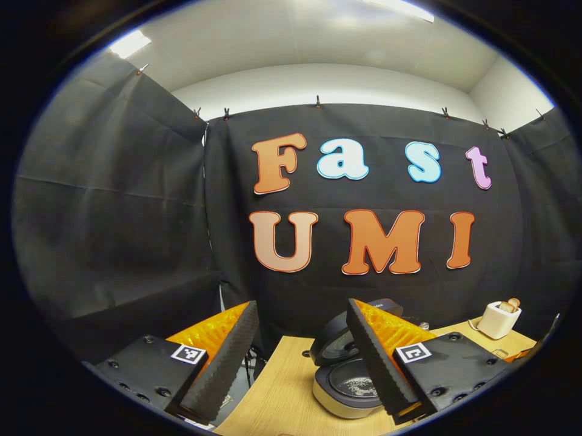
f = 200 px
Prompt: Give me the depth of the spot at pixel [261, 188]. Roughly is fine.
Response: 90 centimetres.

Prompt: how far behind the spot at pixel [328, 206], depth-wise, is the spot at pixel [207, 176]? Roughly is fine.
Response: 17 centimetres.

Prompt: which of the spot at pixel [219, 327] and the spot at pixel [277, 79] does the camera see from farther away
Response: The spot at pixel [277, 79].

